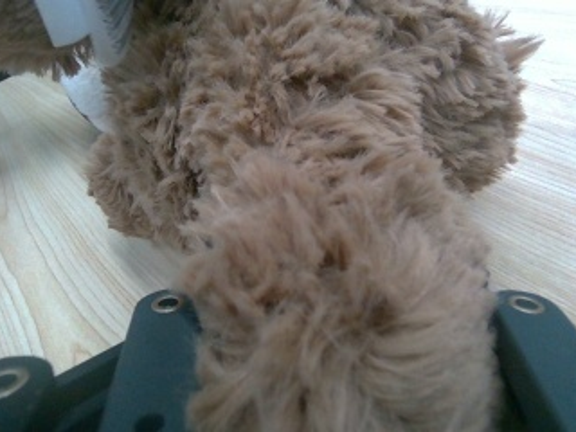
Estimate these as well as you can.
Q: Tell me: the surface at <431, 243> or the surface at <31, 249>, which is nearer the camera?
A: The surface at <431, 243>.
Q: How far off is the surface at <323, 209> from whoever took this picture, in centimeters?
A: 7.4 cm.
Q: If I'm looking through this camera, how far away is the surface at <387, 110>, in centimeters?
A: 8.6 cm.
Q: How much farther into the scene does the surface at <31, 173> lie than the surface at <549, 202>, in centimeters?
A: 11.8 cm.
Q: Can you tell how far the surface at <240, 27> is from the camera, in centimeters?
A: 9.3 cm.
Q: What's the spatial distance between the surface at <31, 173> and the surface at <31, 249>, in centimeters?
A: 8.9 cm.
Q: Straight-line distance, the surface at <323, 209> to the surface at <387, 110>, in centimeters?
A: 2.9 cm.
